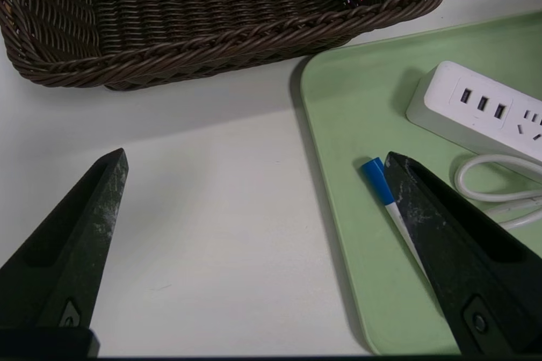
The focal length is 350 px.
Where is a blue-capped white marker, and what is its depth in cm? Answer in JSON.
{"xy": [373, 167], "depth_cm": 28.4}
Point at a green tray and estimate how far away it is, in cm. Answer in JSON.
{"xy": [361, 79], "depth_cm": 31.6}
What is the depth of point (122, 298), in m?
0.284
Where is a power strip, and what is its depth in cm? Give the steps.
Position in the image: (466, 107)
Opposite edges: (484, 153), (512, 89)
Size in the image = √((512 − 484)² + (153 − 89)²) = 70 px
Actual size ≈ 5.5 cm
Distance from the camera = focal length × actual size / size in the image = 350 × 5.5 / 70 = 27.5 cm
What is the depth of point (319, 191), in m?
0.298
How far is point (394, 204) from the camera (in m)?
0.278
